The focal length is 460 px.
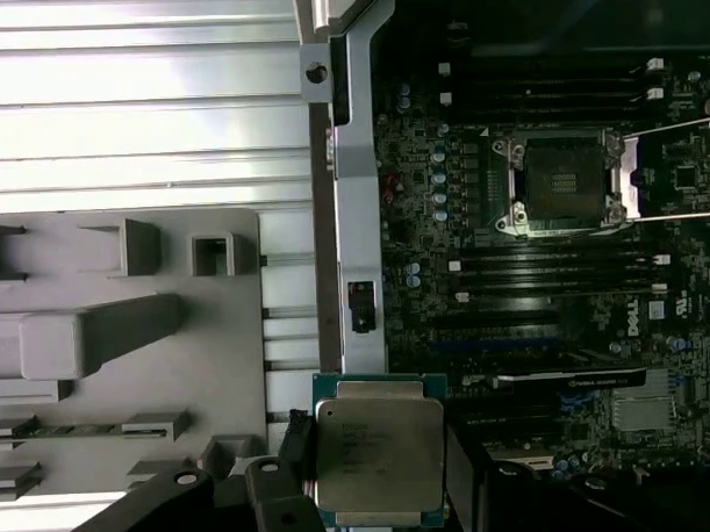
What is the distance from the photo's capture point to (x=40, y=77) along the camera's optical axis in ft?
1.108

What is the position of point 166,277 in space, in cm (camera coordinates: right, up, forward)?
(-13.9, -0.8, 33.7)

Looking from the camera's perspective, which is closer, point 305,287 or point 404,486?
point 404,486

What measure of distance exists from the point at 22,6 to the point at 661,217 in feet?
1.592

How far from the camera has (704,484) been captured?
1.092 feet

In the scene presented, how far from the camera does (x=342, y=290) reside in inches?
7.06

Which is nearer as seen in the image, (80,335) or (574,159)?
(80,335)

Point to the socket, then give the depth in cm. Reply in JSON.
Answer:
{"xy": [563, 185], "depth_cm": 33.1}

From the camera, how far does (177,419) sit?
0.323m

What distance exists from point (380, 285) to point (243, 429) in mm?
218

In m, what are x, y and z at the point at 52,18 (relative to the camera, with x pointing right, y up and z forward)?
(-0.223, 0.183, 0.338)

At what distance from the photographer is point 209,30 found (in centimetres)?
34.1

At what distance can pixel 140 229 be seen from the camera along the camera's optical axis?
12.43 inches

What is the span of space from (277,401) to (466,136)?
9.42 inches

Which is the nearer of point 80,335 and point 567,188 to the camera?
point 80,335

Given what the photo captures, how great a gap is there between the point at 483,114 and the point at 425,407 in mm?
245

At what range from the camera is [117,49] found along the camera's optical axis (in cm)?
33.9

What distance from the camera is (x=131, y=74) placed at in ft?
1.114
